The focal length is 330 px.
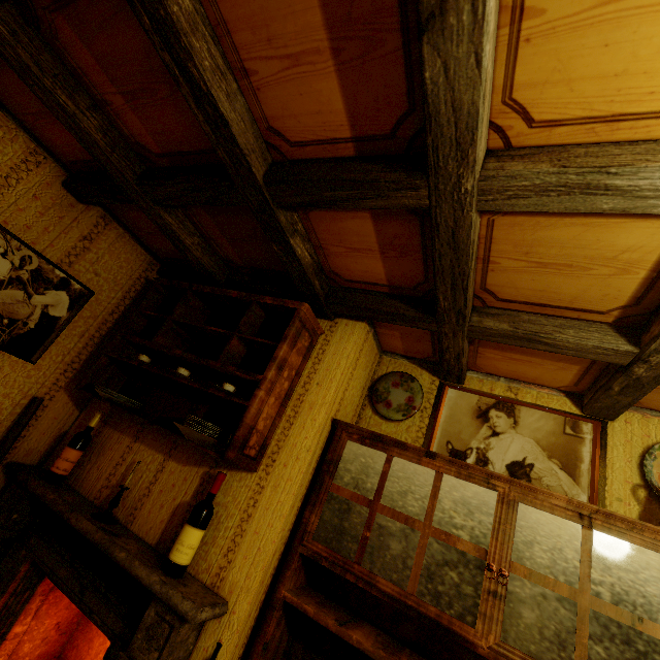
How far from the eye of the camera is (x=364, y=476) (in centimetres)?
173

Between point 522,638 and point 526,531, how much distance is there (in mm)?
372

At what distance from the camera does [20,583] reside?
73.4 inches

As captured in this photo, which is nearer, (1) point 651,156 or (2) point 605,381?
(1) point 651,156

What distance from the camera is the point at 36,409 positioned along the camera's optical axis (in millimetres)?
2162

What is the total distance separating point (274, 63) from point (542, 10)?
0.76 metres

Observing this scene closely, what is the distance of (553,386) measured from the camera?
210 centimetres

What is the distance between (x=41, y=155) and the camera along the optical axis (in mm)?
1993

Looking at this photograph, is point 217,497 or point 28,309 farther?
point 28,309

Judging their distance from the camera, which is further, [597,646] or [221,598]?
[221,598]

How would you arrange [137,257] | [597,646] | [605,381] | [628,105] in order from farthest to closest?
[137,257] > [605,381] > [597,646] > [628,105]

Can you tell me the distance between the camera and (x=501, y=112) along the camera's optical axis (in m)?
0.95

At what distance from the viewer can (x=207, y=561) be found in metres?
1.65

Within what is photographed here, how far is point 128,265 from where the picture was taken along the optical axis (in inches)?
101

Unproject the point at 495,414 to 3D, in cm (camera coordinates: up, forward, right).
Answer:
(-54, 214, 107)

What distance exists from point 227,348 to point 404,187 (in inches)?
53.2

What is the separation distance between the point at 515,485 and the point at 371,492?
67cm

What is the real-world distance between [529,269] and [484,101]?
778 mm

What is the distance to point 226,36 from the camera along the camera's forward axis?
1066 mm

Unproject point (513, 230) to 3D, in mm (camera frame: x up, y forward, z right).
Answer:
(381, 1264, 701)

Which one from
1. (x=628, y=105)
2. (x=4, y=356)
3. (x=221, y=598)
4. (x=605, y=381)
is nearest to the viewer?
(x=628, y=105)

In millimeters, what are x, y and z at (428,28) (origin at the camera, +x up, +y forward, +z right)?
(695, 760, 227)

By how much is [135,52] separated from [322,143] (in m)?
0.77
